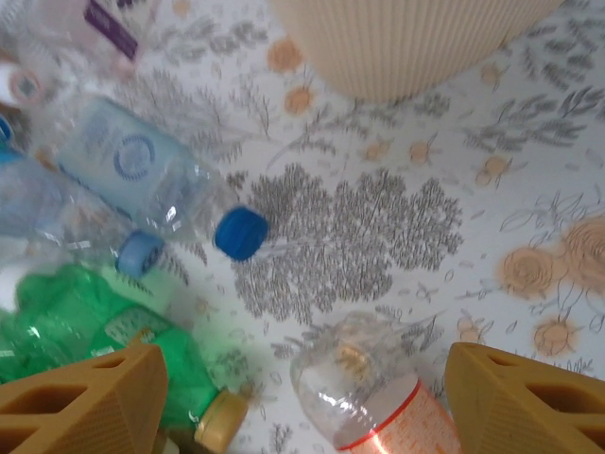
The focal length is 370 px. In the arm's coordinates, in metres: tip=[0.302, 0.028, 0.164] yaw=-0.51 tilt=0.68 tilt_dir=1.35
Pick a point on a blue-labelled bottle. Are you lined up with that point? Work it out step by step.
Blue-labelled bottle: at (142, 170)
Going straight down, the gripper lands at: (358, 323)
Offset right in the picture ~ -0.121 m
Offset up in the picture ~ 0.092 m
Picture right, in the arm's axes = (cos(yaw), sin(yaw)) = (cos(-0.51), sin(-0.51)) = (0.873, -0.488)
Picture up, in the arm's axes = (-sin(yaw), cos(yaw)) = (0.488, 0.873)
Move = offset right * picture right + offset up * picture up = -0.121 * (0.873, -0.488) + 0.092 * (0.488, 0.873) = (-0.061, 0.139) m
Goal = tip + move = (0.302, 0.028) + (-0.061, 0.139) = (0.241, 0.167) m
Length of the move = sqrt((-0.061)**2 + 0.139**2) = 0.152 m
Lined up (within 0.02 m)? 0.152 >= 0.02, so no
